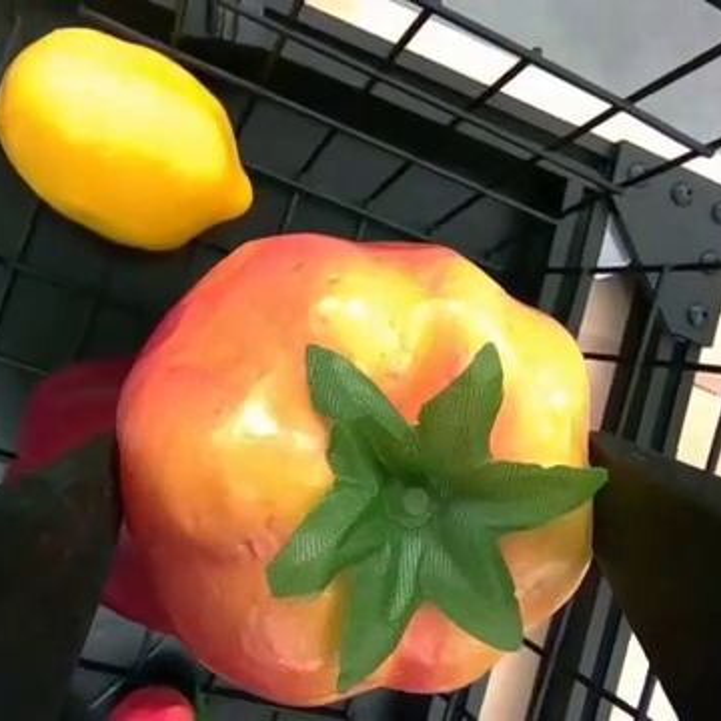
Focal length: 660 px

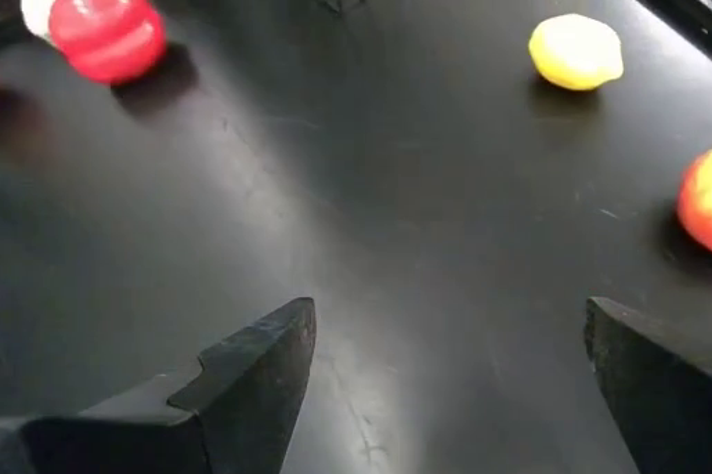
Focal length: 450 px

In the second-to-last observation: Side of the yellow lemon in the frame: left.
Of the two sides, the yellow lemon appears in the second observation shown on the right.
